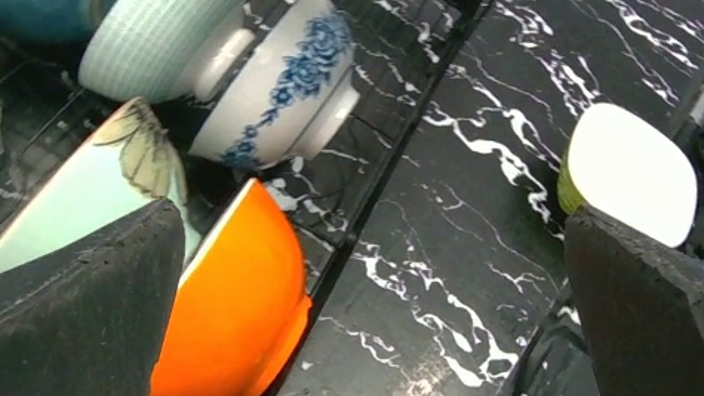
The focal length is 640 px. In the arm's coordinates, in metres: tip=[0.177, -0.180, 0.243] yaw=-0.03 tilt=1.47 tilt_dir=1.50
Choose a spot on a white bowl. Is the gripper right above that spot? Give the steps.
White bowl: pixel (277, 114)
Going straight down, the gripper lands at: (252, 354)
Error right in the picture ~ 0.000 m
Error up in the picture ~ 0.116 m
Picture right, in the arm's axes = (cos(yaw), sin(yaw)) = (cos(-0.03), sin(-0.03)) = (1.000, -0.030)
Picture up, in the arm's axes = (-sin(yaw), cos(yaw)) = (0.030, 1.000)
Move = error right * picture right + error up * picture up = 0.000 * (1.000, -0.030) + 0.116 * (0.030, 1.000) = (0.003, 0.116) m
Target = tip + move = (0.177, -0.180) + (0.003, 0.116) = (0.180, -0.064) m
Length of the move = sqrt(0.003**2 + 0.116**2) = 0.116 m
Lined up (within 0.02 m)? 0.116 >= 0.02, so no
